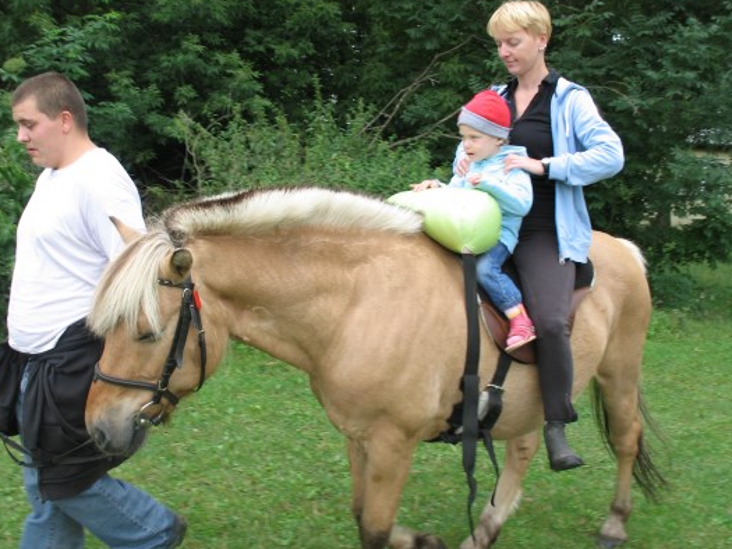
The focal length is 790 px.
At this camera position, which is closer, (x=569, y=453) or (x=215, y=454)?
(x=569, y=453)

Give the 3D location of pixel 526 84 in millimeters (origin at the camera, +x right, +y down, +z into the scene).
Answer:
(725, -862, 3583)

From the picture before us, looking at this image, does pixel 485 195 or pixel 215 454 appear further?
pixel 215 454

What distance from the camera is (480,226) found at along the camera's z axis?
10.3ft

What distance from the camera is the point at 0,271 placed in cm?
671

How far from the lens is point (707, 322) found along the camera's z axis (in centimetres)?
1021

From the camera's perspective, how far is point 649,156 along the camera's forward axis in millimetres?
10831

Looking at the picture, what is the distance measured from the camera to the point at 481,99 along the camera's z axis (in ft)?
10.6

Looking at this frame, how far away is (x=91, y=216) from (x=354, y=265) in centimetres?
101

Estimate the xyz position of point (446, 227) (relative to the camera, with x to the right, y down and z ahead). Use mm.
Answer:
(324, -188, 3170)

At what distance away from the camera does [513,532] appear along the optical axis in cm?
440

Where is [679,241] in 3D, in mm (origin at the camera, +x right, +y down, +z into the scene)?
(4369, -457, 11124)

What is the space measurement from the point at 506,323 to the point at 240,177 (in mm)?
5249

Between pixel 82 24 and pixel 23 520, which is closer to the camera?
pixel 23 520

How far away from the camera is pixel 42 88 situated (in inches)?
116

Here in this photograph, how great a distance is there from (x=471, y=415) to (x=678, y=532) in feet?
6.44

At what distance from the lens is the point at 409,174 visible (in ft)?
27.9

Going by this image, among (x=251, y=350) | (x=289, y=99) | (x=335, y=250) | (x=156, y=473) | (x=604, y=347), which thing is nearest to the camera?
(x=335, y=250)

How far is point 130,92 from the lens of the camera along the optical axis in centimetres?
1112

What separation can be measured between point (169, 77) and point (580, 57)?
6092 mm

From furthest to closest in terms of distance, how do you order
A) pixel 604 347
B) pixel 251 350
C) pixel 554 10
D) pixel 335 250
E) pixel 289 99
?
pixel 289 99 > pixel 554 10 > pixel 251 350 > pixel 604 347 > pixel 335 250

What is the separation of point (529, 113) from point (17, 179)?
17.0ft

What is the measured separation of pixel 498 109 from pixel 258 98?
878 cm
